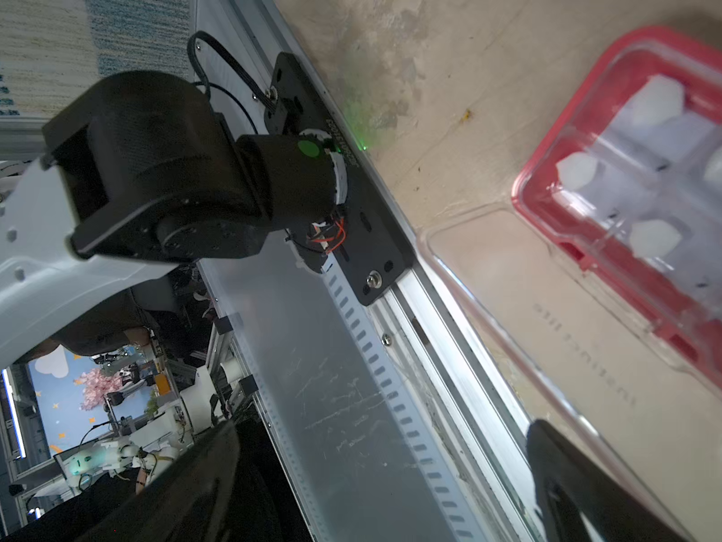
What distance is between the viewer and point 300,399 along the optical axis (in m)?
0.43

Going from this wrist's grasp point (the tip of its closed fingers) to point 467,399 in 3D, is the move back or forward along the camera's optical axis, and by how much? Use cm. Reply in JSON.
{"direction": "forward", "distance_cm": 10.6}

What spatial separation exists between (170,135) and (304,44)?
0.15 m

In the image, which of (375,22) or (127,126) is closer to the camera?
(127,126)

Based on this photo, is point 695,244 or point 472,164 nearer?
point 695,244

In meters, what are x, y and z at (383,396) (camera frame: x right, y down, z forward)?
(0.021, 0.104, 0.272)

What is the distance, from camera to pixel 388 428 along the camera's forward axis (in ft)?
0.91

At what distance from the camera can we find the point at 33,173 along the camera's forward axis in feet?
0.49

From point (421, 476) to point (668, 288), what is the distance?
23.1 centimetres

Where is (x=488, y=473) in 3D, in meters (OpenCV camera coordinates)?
(0.088, 0.129, 0.203)

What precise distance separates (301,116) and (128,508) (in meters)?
0.25

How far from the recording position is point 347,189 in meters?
0.23

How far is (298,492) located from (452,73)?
0.63m

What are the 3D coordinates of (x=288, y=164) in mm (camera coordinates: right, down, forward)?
(-46, -65, 202)

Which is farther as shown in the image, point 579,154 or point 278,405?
point 278,405

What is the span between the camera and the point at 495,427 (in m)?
0.19

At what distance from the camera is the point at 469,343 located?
0.619 ft

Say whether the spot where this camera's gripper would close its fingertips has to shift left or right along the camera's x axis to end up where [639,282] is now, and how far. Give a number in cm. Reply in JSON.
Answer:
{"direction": "right", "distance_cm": 9.2}

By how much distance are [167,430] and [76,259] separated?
78.7 cm

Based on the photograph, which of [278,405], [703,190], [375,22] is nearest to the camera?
[703,190]

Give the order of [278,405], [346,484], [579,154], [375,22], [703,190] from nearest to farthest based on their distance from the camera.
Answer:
[703,190] → [579,154] → [375,22] → [346,484] → [278,405]

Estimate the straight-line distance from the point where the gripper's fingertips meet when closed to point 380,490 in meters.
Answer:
0.28

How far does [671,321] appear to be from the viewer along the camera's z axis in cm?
9.7

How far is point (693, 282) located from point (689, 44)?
6.7 cm

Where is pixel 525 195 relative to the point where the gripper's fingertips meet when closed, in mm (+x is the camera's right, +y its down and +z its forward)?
(61, -79, 27)

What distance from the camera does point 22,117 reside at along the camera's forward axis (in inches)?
15.95

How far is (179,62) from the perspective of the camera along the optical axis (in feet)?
1.43
